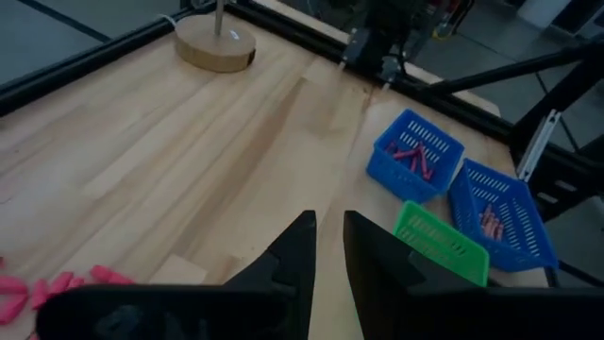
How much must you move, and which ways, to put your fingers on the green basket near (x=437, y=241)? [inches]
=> Right 6.1 in, down 6.0 in, forward 9.0 in.
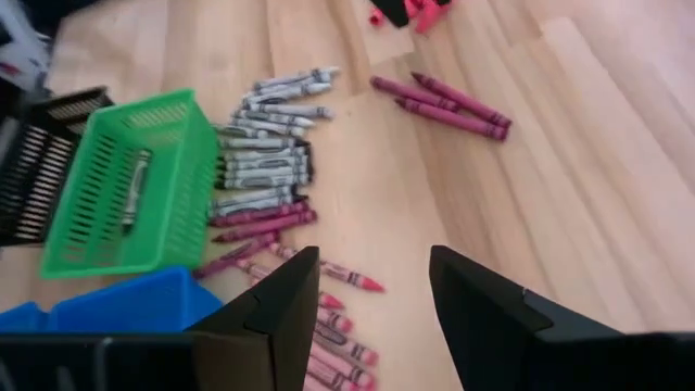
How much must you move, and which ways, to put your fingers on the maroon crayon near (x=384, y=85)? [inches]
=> Right 0.9 in, up 1.6 in, forward 8.5 in.
